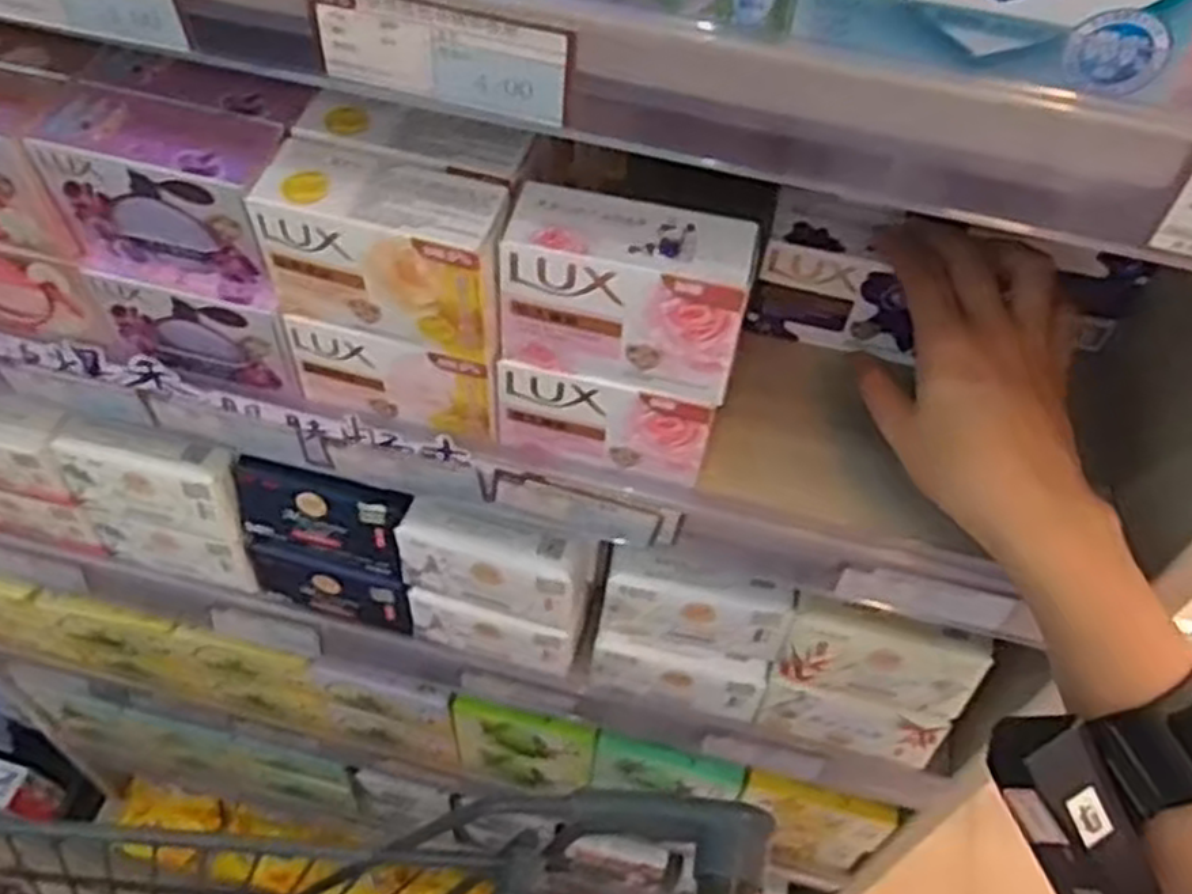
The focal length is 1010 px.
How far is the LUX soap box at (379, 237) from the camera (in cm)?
39.2
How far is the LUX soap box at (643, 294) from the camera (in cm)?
38.2
